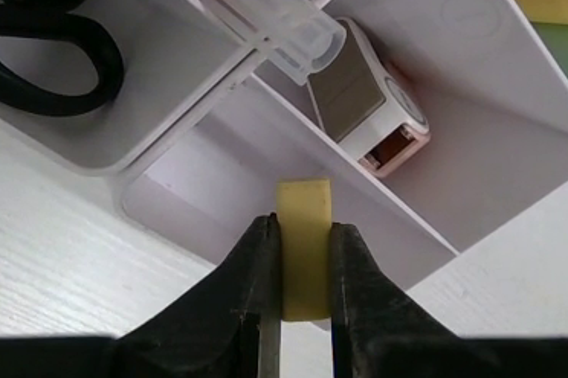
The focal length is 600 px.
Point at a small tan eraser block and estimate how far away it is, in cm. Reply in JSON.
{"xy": [301, 230], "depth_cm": 14.2}
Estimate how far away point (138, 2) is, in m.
0.191
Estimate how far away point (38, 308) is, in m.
0.219
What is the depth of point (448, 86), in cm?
21.0
